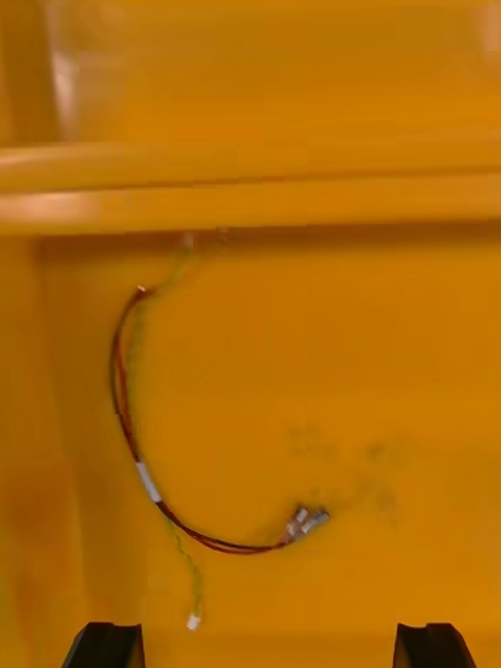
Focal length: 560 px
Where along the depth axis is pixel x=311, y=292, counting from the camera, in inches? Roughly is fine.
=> 11 in
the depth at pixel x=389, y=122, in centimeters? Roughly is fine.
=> 25 cm
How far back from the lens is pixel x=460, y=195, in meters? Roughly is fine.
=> 0.19 m
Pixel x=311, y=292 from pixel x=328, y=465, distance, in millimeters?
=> 90 mm
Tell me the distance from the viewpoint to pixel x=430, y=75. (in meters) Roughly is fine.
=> 0.24 m
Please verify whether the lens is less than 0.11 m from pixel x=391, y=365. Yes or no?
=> no
